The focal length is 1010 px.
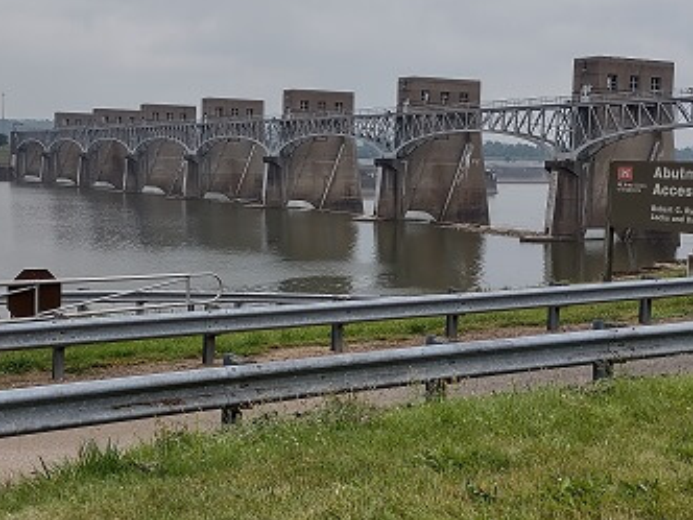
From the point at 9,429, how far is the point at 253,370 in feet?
5.72

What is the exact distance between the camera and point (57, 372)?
31.7 ft

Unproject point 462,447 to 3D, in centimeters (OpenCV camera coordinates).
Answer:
(68, 111, 603)

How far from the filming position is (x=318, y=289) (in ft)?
126

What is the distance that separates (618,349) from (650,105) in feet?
228

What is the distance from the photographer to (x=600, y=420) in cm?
682

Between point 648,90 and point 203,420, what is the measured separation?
251ft

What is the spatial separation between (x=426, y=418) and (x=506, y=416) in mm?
536

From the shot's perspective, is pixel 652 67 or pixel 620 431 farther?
pixel 652 67

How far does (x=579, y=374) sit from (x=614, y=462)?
4341 millimetres

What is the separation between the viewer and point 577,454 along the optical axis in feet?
19.6

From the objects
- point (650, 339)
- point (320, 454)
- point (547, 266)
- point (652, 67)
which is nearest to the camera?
point (320, 454)

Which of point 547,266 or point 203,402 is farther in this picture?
point 547,266

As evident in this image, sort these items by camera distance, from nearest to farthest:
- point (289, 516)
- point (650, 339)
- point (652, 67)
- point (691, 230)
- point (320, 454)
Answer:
point (289, 516) → point (320, 454) → point (650, 339) → point (691, 230) → point (652, 67)

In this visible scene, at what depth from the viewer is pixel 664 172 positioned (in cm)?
1906

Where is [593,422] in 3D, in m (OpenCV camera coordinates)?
(1.62, 1.07, 6.77)

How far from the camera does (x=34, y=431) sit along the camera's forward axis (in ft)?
19.2

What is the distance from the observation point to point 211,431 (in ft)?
22.4

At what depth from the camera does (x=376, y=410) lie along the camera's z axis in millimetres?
7337

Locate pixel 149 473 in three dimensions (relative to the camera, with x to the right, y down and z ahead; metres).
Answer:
(-1.13, 1.22, 5.78)

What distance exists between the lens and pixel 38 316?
1225cm

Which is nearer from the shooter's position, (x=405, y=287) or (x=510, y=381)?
(x=510, y=381)

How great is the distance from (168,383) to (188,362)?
477 cm
